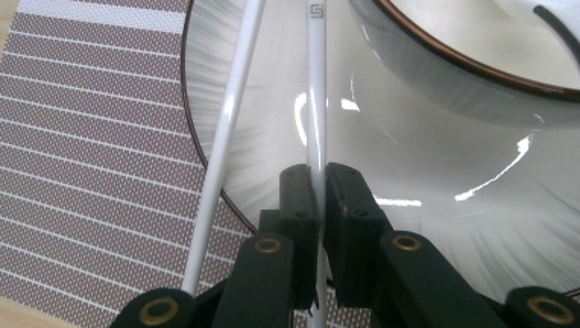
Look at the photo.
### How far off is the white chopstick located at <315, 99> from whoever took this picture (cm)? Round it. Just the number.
9

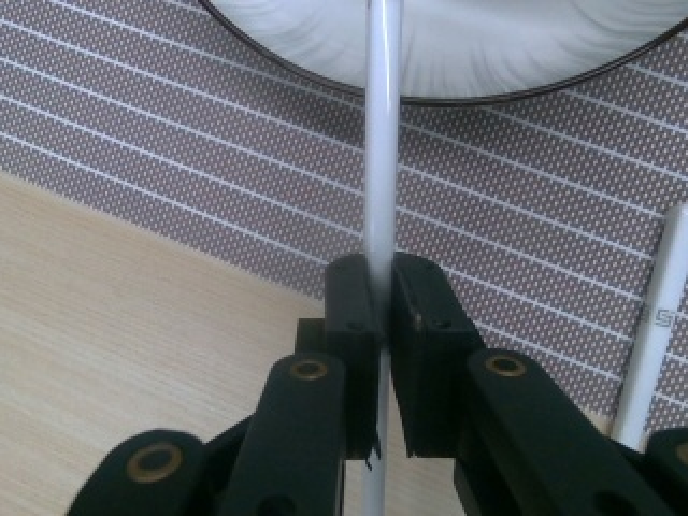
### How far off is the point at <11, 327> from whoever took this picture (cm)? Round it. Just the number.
17

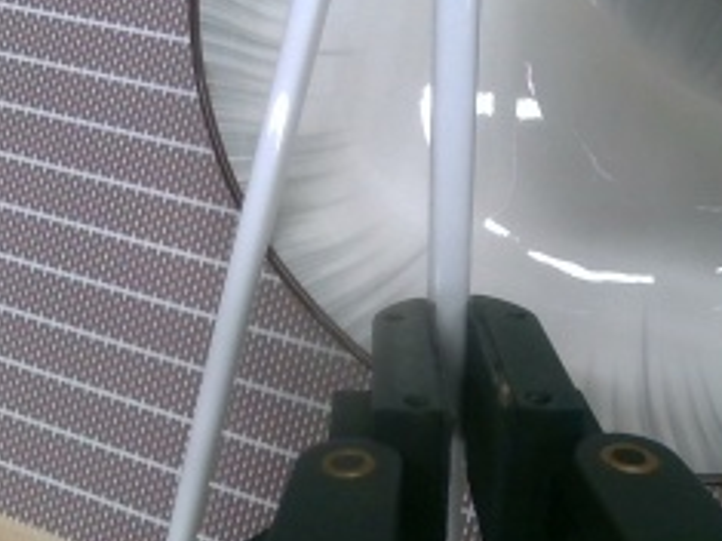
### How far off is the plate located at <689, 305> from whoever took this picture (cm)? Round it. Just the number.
13

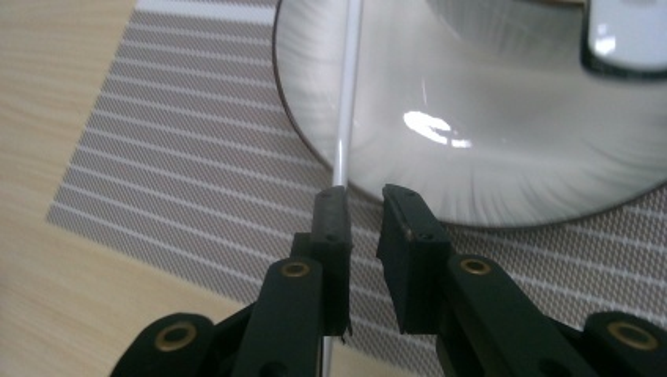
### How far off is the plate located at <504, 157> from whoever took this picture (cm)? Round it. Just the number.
14

